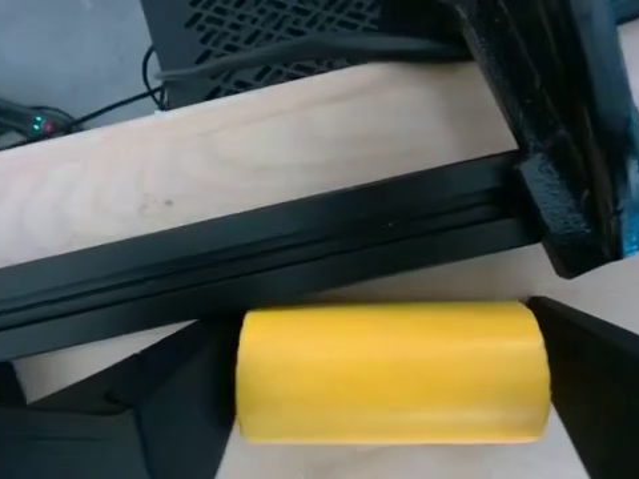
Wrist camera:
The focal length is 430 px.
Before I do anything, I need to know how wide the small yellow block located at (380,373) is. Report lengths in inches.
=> 1.1 inches
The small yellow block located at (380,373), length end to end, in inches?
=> 2.3 inches
